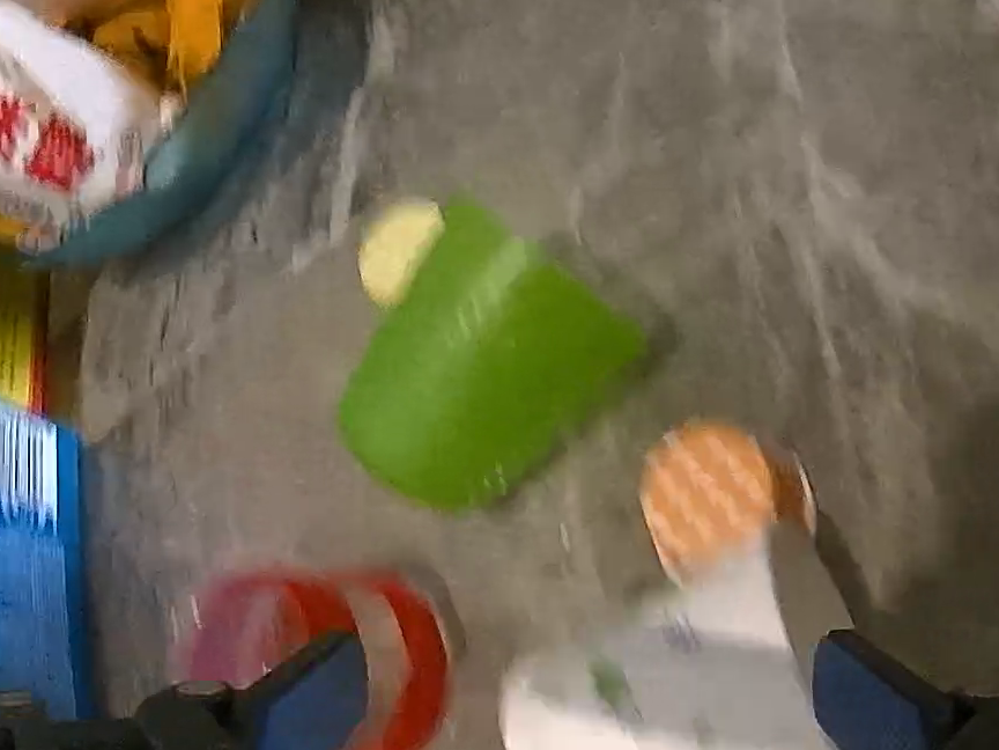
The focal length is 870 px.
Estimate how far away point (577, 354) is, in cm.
24.6
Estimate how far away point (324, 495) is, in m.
0.32
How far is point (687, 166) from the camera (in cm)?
30.1
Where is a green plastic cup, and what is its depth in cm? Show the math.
Position in the image: (500, 353)
Endpoints: (386, 484), (557, 265)
Span in pixels = sqrt((557 - 386)**2 + (484 - 265)**2) = 278 px
True span ~ 8.2 cm
Depth = focal length * true span / span in pixels = 870 * 8.2 / 278 = 25.7 cm
